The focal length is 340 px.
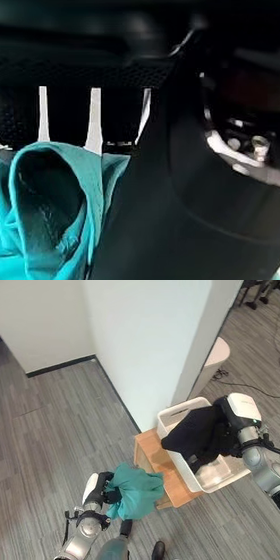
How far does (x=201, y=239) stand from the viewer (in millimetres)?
61

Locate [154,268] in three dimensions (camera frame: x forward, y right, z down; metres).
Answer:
(0.068, 0.003, 0.026)

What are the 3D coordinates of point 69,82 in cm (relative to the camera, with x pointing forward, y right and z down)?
(8.3, -1.7, -1.4)

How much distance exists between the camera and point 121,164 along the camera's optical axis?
102mm

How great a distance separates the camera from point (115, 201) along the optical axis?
0.253ft

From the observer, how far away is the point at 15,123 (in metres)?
0.11

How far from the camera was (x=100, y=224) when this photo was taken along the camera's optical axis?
0.09 meters

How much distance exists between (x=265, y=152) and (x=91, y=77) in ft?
0.14

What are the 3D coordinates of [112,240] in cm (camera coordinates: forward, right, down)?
(7.6, -0.6, 2.3)

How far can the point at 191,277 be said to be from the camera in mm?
66

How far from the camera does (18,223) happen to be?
0.09 metres

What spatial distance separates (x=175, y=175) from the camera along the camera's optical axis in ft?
0.19

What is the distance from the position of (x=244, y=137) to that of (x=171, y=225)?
0.02m

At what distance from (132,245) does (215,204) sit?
0.02 m

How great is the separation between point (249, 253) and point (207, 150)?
2.1 centimetres

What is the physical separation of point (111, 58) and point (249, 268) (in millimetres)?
45

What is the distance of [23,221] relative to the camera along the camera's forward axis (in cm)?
9.1
